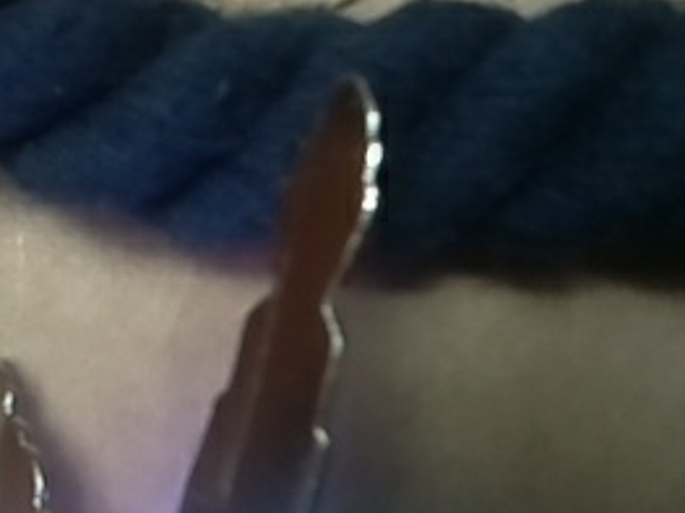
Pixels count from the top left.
1. Range to the point at (490, 498)?
It's 2.9in away.
2. Range to the point at (423, 74)?
It's 2.7in away.
3. Range to the point at (569, 157)?
It's 2.7in away.
4. Range to the point at (509, 360)?
It's 2.9in away.
5. Range to the point at (660, 136)?
It's 2.7in away.
6. Range to the point at (535, 212)?
It's 2.7in away.
